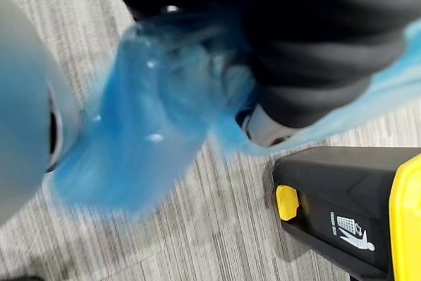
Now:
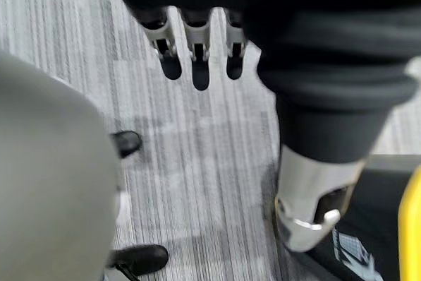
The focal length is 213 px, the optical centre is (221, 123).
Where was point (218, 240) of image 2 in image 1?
[233, 234]
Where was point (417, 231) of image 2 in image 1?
[401, 215]
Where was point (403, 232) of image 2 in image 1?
[392, 216]
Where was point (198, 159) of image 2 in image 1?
[209, 169]
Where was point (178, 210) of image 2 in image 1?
[198, 216]
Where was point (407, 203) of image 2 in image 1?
[394, 196]
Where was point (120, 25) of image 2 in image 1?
hidden
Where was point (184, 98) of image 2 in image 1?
hidden
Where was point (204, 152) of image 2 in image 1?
[213, 161]
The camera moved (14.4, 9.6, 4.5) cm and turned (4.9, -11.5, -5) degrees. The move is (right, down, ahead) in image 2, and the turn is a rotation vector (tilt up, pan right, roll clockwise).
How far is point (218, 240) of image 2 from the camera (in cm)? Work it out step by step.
In image 1: (233, 234)
Lens distortion: small
Without the rotation = (233, 234) rotated by (-4.9, 11.5, 5) degrees = (267, 265)
Parallax in x = 267 − 218 = 49 px
Pixels from centre = 267 − 221 = 46 px
Depth = (focal length × move right − pixels from centre × move ahead) / parallax = (213 × 14.4 − 46 × 4.5) / 49 = (3067.2 − 207) / 49 = 2860.2 / 49 = 58.4 cm
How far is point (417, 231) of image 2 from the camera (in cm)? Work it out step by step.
In image 1: (401, 215)
Lens distortion: small
Without the rotation = (401, 215) rotated by (-4.9, 11.5, 5) degrees = (491, 285)
Parallax in x = 491 − 417 = 74 px
Pixels from centre = 491 − 221 = 270 px
Depth = (focal length × move right − pixels from centre × move ahead) / parallax = (213 × 14.4 − 270 × 4.5) / 74 = (3067.2 − 1215) / 74 = 1852.2 / 74 = 25.0 cm
